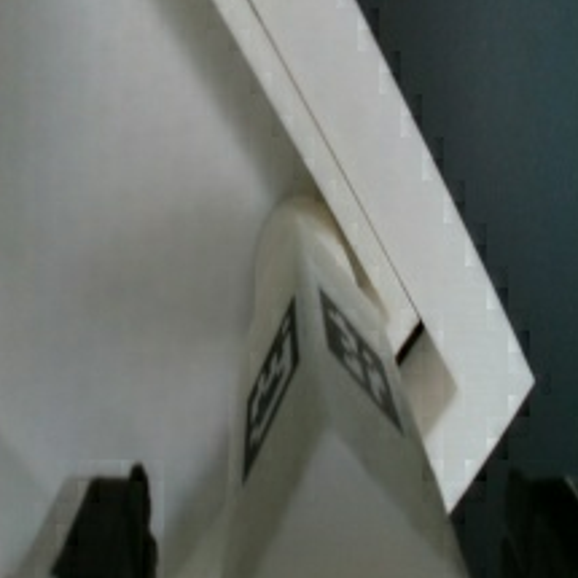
**Distance of the surface at <65, 315> relative to the surface at <17, 251>? Answer in a sentence.**
The 3D distance between the surface at <17, 251> and the surface at <65, 315> comes to 20 mm.

**How far does the surface at <65, 315> lie from the point of view of this shot? Answer in a sentence.**
Along the camera's viewing axis, the surface at <65, 315> is 155 mm out.

**Give me the direct distance from the surface at <60, 514> to the surface at <71, 14>. Answer in a sentence.**
The Euclidean distance from the surface at <60, 514> to the surface at <71, 14> measures 98 mm.

**Camera-wise, the surface at <116, 471> or the surface at <71, 14>, which is closer? Answer in a sentence.**
Of the two, the surface at <116, 471> and the surface at <71, 14>, the one nearest the camera is the surface at <71, 14>.

**Find the real distance, not the image one, between the surface at <439, 264> and the surface at <221, 149>. Answer in a sentence.**
The actual distance between the surface at <439, 264> and the surface at <221, 149> is close to 75 mm.

**Tell me the distance between the camera and the surface at <221, 149>. Answer in a sentence.**
From the look of it, the surface at <221, 149> is 146 mm from the camera.

**depth of the surface at <439, 264>
Answer in a sentence.**
The camera is separated from the surface at <439, 264> by 133 mm.

**Tell me: the surface at <60, 514> or the surface at <17, 251>, which is nearer the camera? Answer in a sentence.**
For the surface at <60, 514> versus the surface at <17, 251>, closer to the camera is the surface at <60, 514>.

